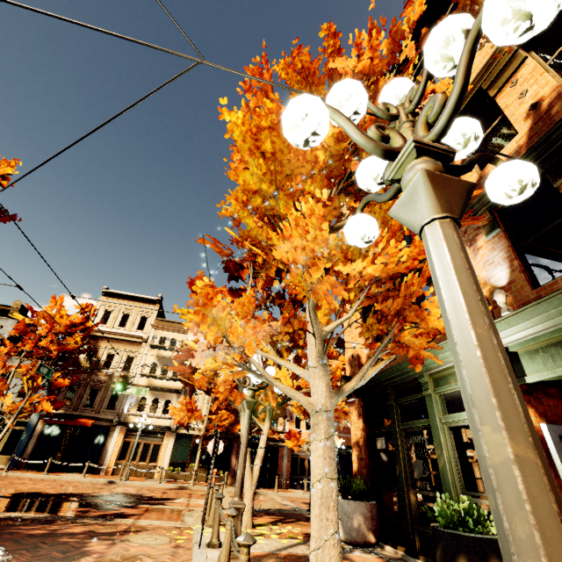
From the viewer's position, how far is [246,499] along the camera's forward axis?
7.80 m

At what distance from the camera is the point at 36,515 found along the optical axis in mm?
7543

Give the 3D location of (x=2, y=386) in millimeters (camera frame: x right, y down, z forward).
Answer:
(-17332, 6578, 17469)

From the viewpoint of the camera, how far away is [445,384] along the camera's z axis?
19.7 ft

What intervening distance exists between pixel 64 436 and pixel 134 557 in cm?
2156

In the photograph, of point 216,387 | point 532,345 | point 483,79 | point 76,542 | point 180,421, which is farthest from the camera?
point 180,421

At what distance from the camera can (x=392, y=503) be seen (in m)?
7.70

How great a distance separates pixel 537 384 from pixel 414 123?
17.3ft

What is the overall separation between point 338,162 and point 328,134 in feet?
1.23

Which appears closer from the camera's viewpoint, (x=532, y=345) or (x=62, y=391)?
(x=532, y=345)

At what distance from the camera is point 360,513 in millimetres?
6879

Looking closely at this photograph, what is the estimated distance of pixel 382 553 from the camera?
6309 millimetres

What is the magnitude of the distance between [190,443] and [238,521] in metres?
20.2

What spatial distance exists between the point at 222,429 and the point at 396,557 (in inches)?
604

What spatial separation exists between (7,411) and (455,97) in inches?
999

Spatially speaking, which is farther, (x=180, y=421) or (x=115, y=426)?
(x=115, y=426)

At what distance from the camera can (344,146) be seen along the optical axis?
3695 mm

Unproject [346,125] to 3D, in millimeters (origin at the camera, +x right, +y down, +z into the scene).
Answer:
(352, -839, 1512)

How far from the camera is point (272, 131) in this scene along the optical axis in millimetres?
4043

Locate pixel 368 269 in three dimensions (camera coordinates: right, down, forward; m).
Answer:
(1.00, -0.14, 3.21)

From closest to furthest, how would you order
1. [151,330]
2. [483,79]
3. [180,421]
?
1. [483,79]
2. [180,421]
3. [151,330]

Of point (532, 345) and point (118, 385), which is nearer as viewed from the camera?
point (532, 345)

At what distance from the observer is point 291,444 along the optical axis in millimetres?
21031
